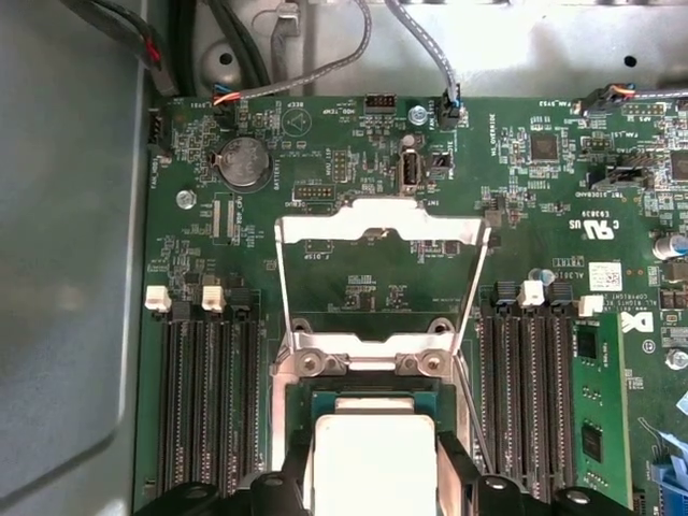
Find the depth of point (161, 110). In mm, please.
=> 170 millimeters
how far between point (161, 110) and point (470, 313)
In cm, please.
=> 14.8 centimeters
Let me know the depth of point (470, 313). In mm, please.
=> 168 millimeters
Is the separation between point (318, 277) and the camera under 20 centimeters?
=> yep
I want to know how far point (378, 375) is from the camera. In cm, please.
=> 16.0 centimeters
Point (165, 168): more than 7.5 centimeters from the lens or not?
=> yep
